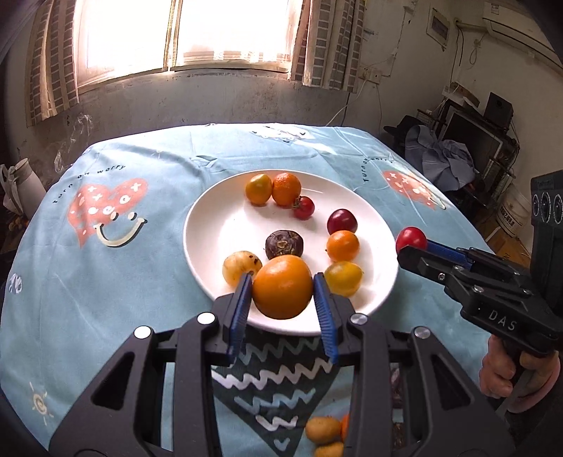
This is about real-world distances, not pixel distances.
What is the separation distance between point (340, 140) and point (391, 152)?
6.26 inches

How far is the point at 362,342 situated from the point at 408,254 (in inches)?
3.84

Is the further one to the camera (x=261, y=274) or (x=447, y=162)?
(x=447, y=162)

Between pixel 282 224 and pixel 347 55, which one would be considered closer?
pixel 282 224

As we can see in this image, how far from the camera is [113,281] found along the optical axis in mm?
178

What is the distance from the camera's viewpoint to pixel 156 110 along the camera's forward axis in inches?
30.32

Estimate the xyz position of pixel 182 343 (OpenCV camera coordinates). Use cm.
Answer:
(-3.5, 4.2, 6.1)

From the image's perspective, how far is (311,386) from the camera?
5.84 inches

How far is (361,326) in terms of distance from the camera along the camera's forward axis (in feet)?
0.24

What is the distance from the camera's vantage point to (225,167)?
0.35 metres

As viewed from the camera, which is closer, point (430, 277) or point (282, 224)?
point (430, 277)

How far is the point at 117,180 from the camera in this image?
283 millimetres

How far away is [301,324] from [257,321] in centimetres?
3.6

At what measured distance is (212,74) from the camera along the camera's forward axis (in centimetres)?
75.5

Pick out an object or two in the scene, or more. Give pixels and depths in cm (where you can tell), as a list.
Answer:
- white jug (27, 182)
- orange fruit (282, 287): 10.8 cm
- small tomato (304, 207): 28.6 cm
- white plate (218, 225): 26.2 cm
- red plum (342, 220): 25.9 cm
- light blue printed cloth (105, 245): 20.2 cm

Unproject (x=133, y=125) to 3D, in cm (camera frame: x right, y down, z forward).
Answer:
(-69.6, -45.7, 76.3)

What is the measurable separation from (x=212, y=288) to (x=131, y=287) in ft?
0.32

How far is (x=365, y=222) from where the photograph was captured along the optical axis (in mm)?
295
